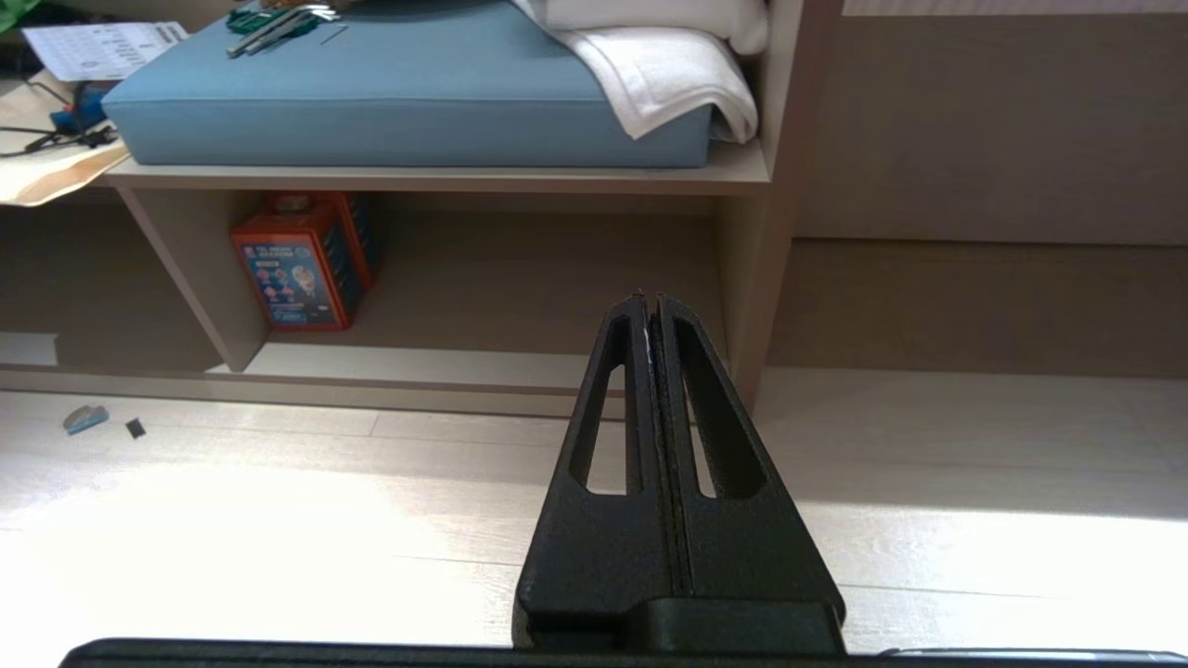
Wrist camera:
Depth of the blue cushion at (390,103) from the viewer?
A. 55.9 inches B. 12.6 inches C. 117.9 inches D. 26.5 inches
D
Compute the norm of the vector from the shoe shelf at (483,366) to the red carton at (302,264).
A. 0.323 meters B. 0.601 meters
A
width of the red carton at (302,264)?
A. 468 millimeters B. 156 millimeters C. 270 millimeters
B
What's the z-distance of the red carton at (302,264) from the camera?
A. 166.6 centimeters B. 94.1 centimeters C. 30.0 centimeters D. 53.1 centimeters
B
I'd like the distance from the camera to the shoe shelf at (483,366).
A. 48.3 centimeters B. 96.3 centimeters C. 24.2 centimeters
B
